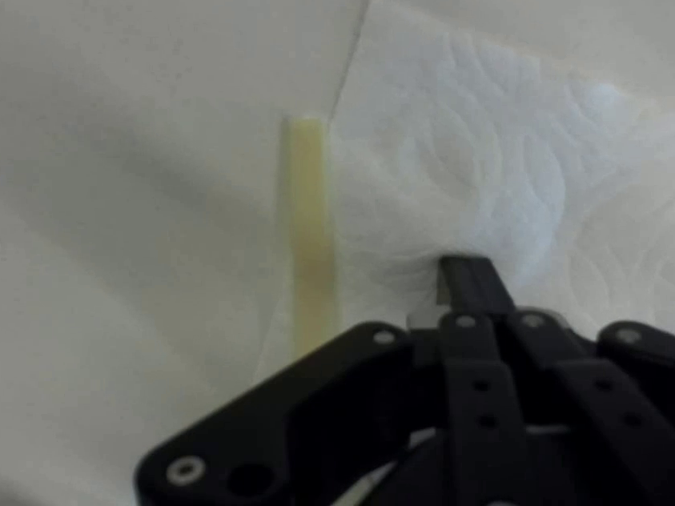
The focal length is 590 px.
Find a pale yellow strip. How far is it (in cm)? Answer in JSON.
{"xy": [311, 238], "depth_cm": 16.7}
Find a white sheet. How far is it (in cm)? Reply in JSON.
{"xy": [649, 218], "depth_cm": 16.3}
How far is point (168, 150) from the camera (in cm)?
16.2
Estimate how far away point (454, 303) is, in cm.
14.1
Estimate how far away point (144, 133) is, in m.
0.161
